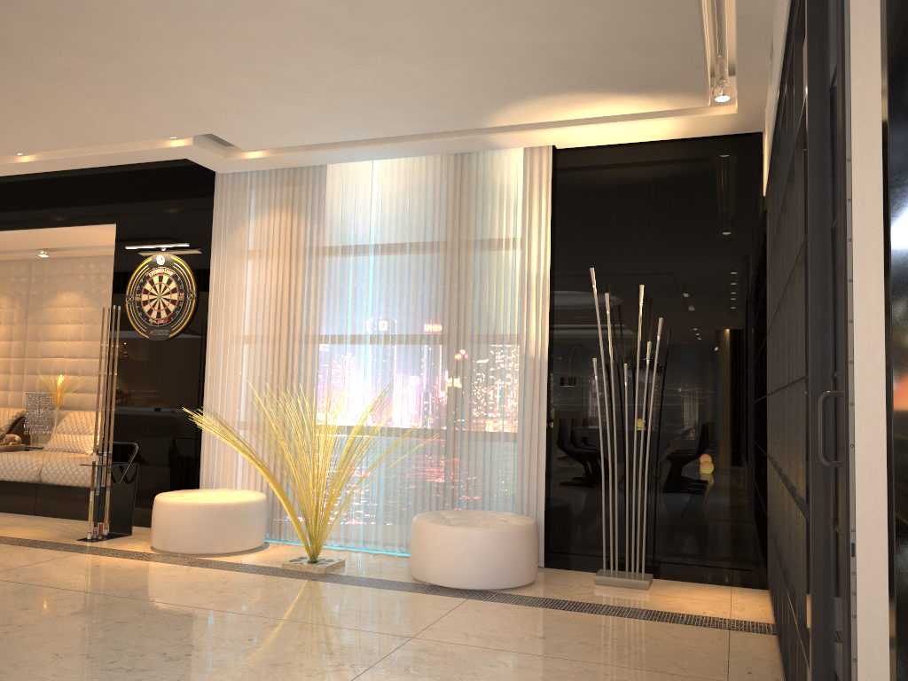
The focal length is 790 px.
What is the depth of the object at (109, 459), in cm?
552.7
